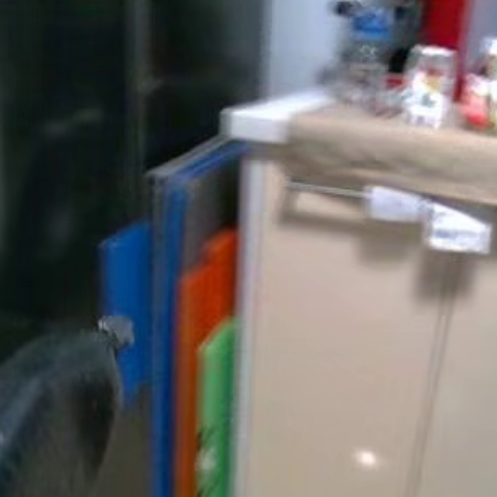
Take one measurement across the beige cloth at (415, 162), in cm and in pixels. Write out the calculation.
Physical size ≈ 7.9 cm
Opposite edges: (411, 192), (420, 128)
Apparent size = √((420 - 411)² + (192 - 128)²) = 65 px
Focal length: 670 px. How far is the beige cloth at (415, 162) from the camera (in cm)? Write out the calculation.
Depth = focal length × physical size / apparent size = 670 × 7.9 / 65 = 81.4 cm
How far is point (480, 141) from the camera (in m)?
0.798
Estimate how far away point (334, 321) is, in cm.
95.1
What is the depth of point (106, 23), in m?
0.869
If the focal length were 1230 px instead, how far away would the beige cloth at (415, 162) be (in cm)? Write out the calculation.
Depth = focal length × physical size / apparent size = 1230 × 7.9 / 65 = 149.5 cm
